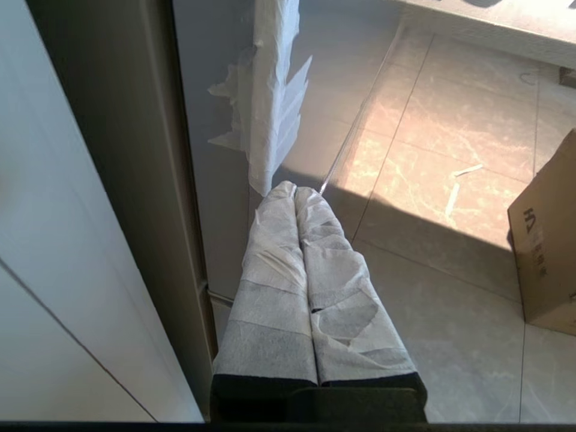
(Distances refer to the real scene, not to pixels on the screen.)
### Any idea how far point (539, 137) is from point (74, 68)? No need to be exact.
2.0 m

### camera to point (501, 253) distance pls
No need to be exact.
1.4 m

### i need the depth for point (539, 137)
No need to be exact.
1.8 m

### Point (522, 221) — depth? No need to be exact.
1.4 m

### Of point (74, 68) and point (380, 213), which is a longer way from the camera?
Point (380, 213)

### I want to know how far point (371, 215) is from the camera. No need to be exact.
1.5 m

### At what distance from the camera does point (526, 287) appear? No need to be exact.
1.3 m

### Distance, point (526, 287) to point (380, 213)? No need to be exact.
0.5 m

